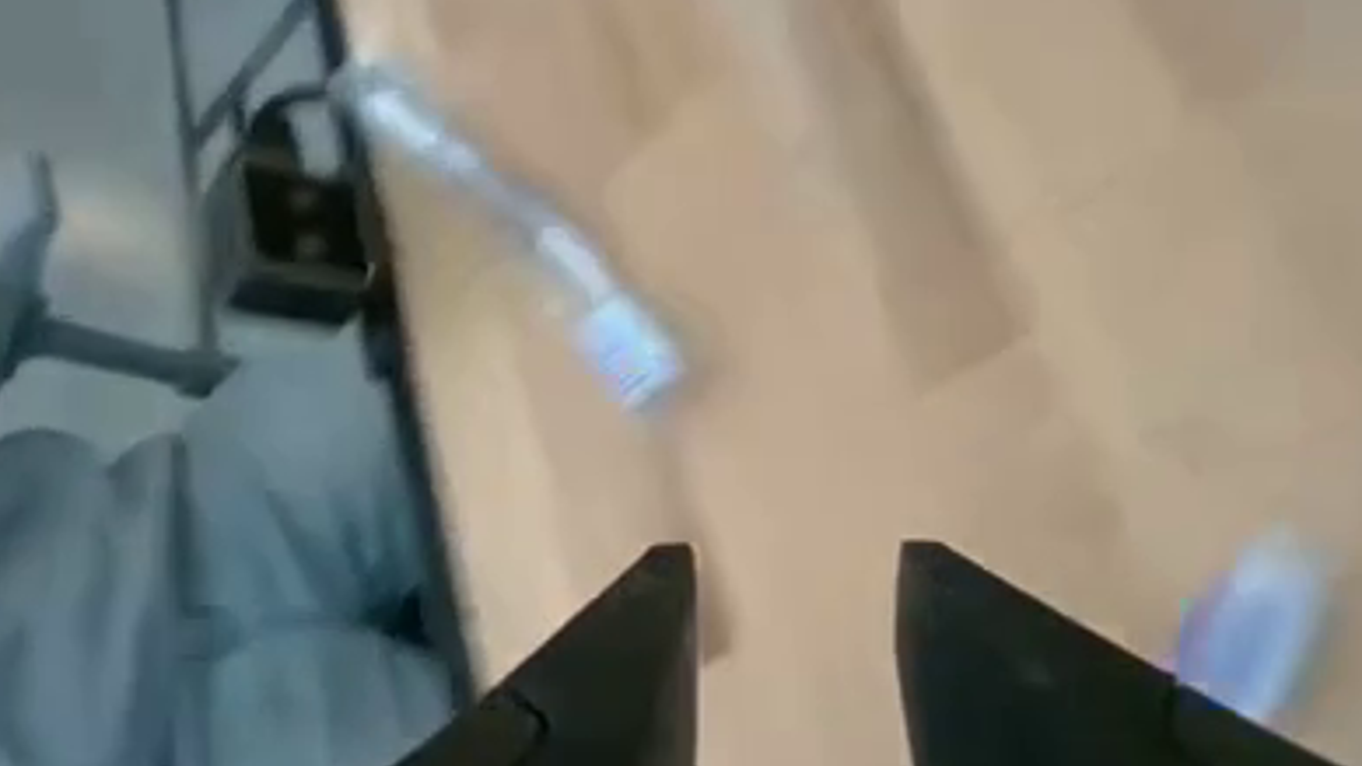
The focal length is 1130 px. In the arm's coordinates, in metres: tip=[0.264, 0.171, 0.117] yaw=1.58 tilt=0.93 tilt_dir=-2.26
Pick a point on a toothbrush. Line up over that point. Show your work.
Toothbrush: at (624, 341)
Going straight down, the gripper lands at: (1233, 590)
Gap right in the image ≈ -0.137 m
Gap up in the image ≈ 0.062 m
Image right, in the arm's axes = (cos(yaw), sin(yaw)) = (cos(1.58), sin(1.58)) = (-0.009, 1.000)
Image up, in the arm's axes = (-sin(yaw), cos(yaw)) = (-1.000, -0.009)
Move = gap right × image right + gap up × image up = -0.137 × (-0.009, 1.000) + 0.062 × (-1.000, -0.009) = (-0.061, -0.138) m
Goal = tip + move = (0.264, 0.171) + (-0.061, -0.138) = (0.203, 0.033) m
Distance to move = √((-0.061)² + (-0.138)²) = 0.151 m
Lined up before the move (within 0.02 m)? 0.151 ≥ 0.02, so no
